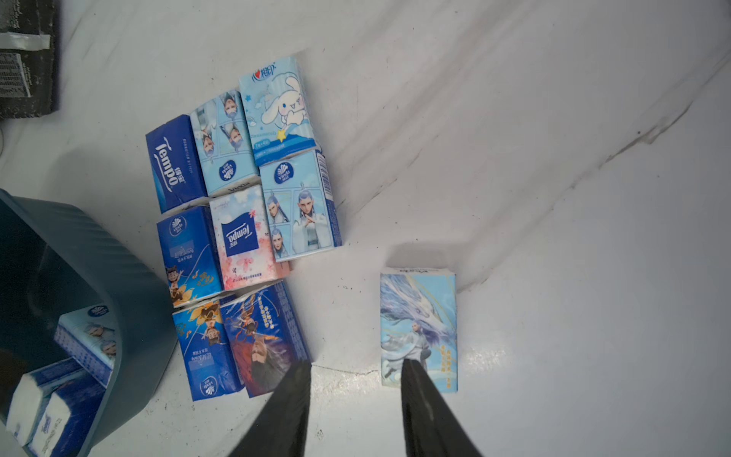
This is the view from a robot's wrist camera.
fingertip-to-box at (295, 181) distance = 14.1 cm
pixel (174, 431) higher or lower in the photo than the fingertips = lower
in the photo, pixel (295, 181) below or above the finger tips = above
